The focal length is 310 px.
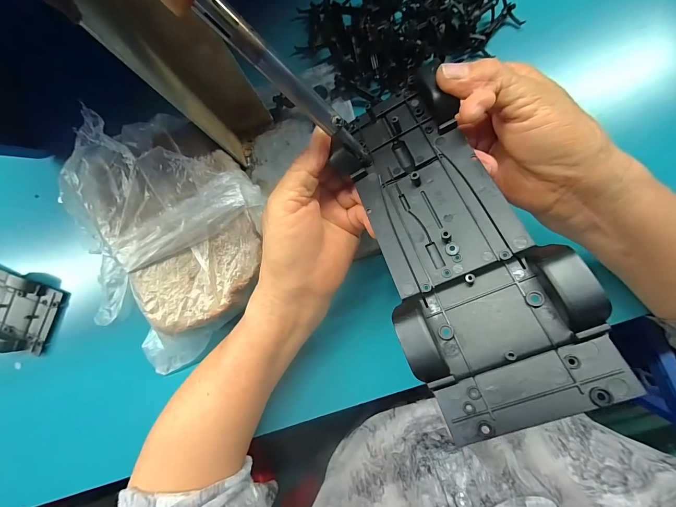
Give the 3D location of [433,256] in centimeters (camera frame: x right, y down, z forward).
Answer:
(5.1, 0.2, 16.5)

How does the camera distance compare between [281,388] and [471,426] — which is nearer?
[471,426]

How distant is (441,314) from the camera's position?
0.15 meters

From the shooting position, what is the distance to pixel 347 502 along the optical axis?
9.77 inches

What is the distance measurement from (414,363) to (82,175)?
0.29 m

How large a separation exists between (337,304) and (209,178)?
0.16m

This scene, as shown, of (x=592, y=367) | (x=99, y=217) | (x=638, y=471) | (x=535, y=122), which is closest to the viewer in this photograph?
(x=592, y=367)

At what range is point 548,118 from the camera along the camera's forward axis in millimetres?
163

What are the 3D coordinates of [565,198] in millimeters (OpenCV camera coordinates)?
(137, -33, 187)

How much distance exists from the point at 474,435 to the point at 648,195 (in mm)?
174

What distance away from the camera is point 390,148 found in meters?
0.20

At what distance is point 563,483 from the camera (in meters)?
0.21

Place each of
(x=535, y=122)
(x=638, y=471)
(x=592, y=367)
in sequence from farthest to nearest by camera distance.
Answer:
(x=638, y=471) → (x=535, y=122) → (x=592, y=367)

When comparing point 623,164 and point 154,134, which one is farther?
point 154,134

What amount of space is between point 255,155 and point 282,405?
0.24 meters

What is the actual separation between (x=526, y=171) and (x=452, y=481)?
0.737ft

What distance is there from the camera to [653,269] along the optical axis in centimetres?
20.7

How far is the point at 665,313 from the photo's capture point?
0.751 feet

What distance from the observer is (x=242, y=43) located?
0.14m

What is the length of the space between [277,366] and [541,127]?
9.03 inches

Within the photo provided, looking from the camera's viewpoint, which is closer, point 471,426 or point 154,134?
point 471,426

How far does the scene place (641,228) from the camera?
0.19 m

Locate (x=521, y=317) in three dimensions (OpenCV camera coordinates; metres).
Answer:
(0.080, 0.028, 0.136)
